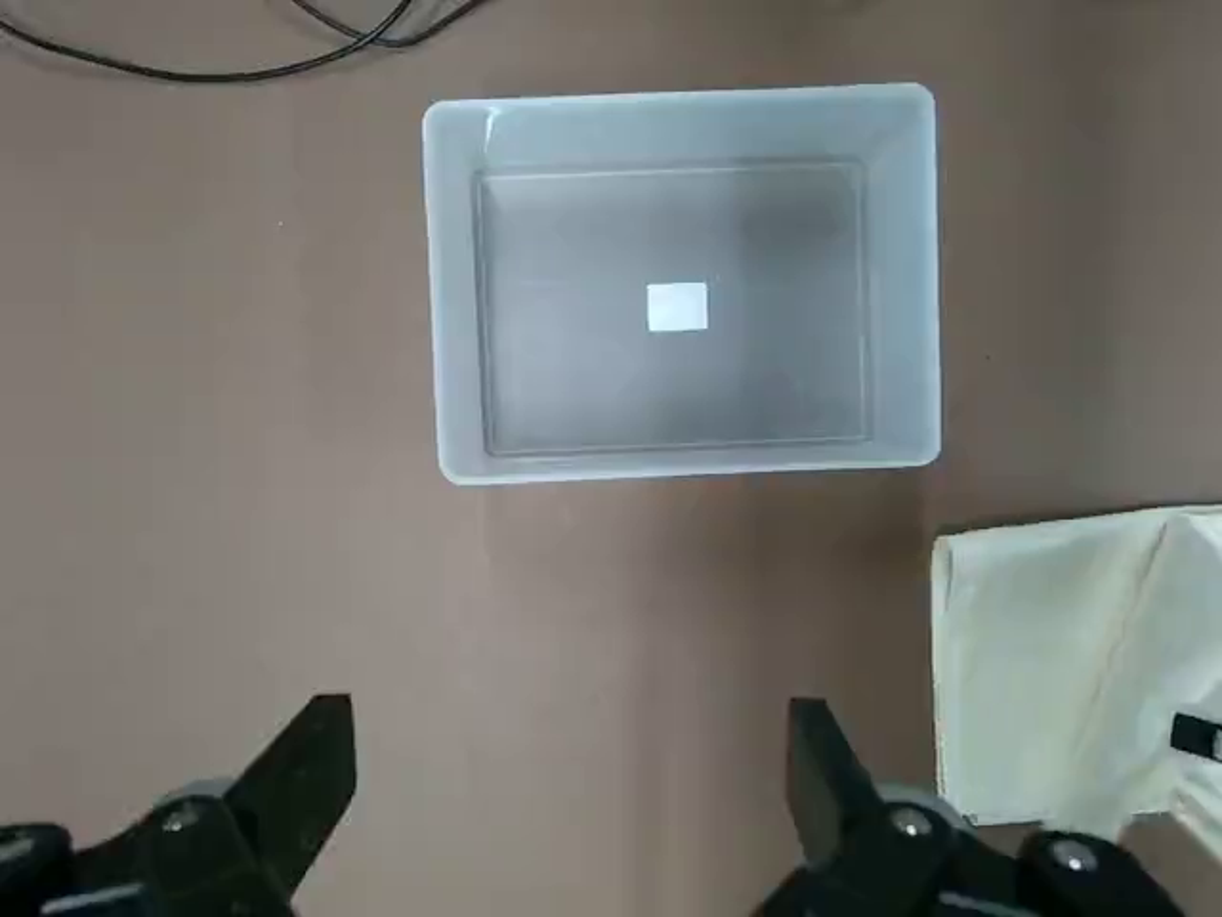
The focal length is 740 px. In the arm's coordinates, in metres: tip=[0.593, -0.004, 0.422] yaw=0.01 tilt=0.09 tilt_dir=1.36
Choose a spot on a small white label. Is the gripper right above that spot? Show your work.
Small white label: pixel (676, 304)
Going straight down, the gripper lands at: (602, 513)
Error right in the picture ≈ 0.058 m
Error up in the picture ≈ 0.159 m
Picture right, in the arm's axes = (cos(yaw), sin(yaw)) = (cos(0.01), sin(0.01)) = (1.000, 0.010)
Picture up, in the arm's axes = (-sin(yaw), cos(yaw)) = (-0.010, 1.000)
Move = error right × picture right + error up × picture up = 0.058 × (1.000, 0.010) + 0.159 × (-0.010, 1.000) = (0.056, 0.160) m
Target = tip + move = (0.593, -0.004) + (0.056, 0.160) = (0.649, 0.156) m
Distance to move = √(0.056² + 0.160²) = 0.170 m
Lined up (within 0.02 m)? 0.170 ≥ 0.02, so no
